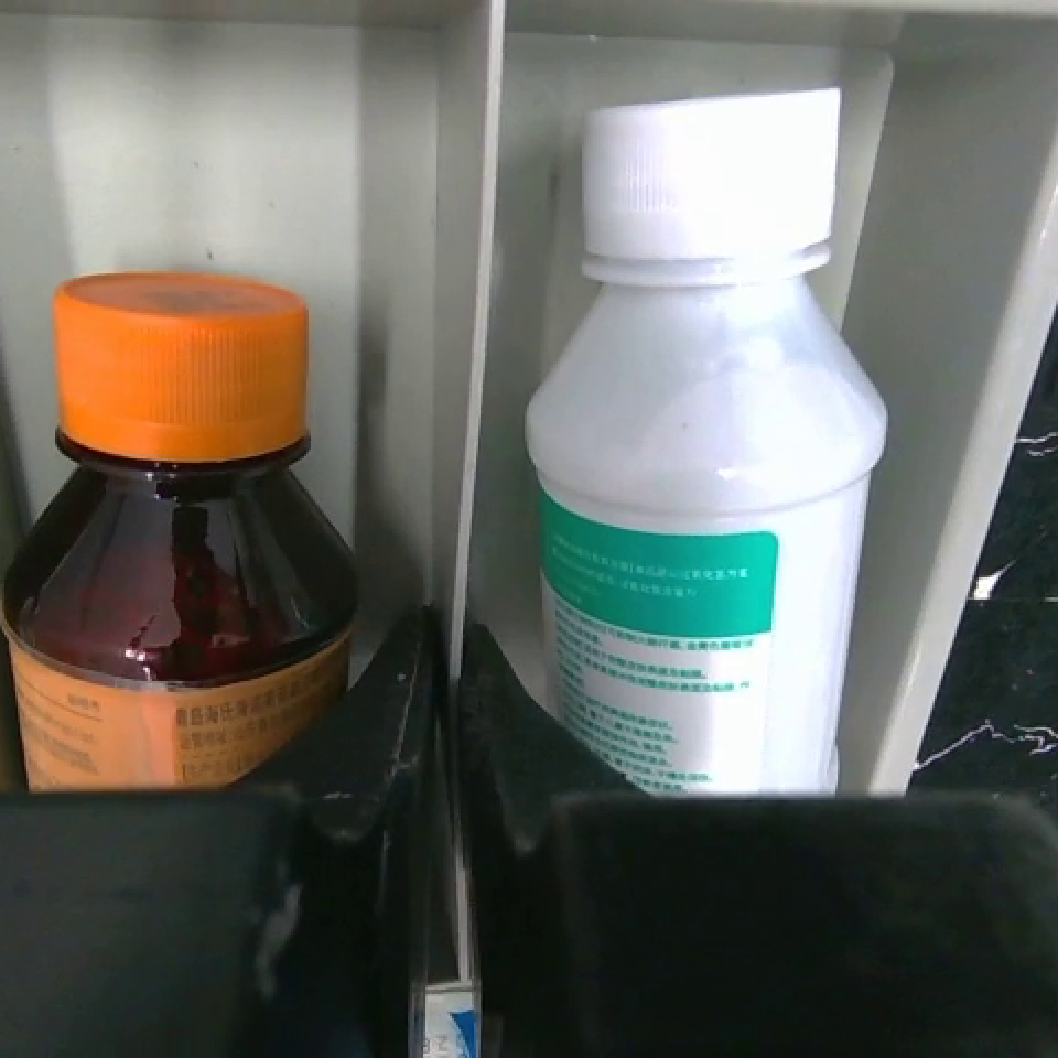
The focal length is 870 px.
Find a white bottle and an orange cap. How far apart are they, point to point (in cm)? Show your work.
White bottle: pixel (708, 424), depth: about 10.0 cm
Orange cap: pixel (184, 369), depth: about 9.2 cm
Offset across the image: about 5.8 cm
Depth offset = 10.0 - 9.2 = 0.8 cm
Distance = sqrt(offset across the image^2 + depth offset^2) = sqrt(5.8^2 + 0.8^2) = 5.9 cm
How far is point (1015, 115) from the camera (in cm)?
10.4
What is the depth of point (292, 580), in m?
0.106
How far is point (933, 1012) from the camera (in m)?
0.029
